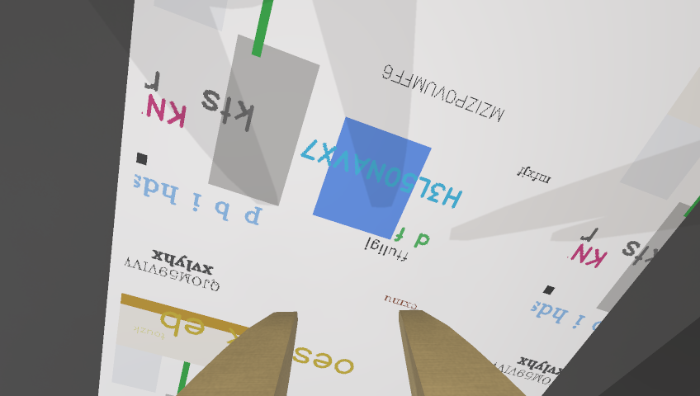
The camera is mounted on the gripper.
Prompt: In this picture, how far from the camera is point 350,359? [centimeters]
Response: I'd estimate 14.6 centimeters.

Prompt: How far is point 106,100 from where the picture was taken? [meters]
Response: Roughly 0.106 meters.

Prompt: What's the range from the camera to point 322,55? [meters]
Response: It's roughly 0.100 meters from the lens.

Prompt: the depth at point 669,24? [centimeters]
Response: That's 9.6 centimeters.

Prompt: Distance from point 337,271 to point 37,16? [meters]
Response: Around 0.132 meters.

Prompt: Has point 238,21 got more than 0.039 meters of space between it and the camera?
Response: yes

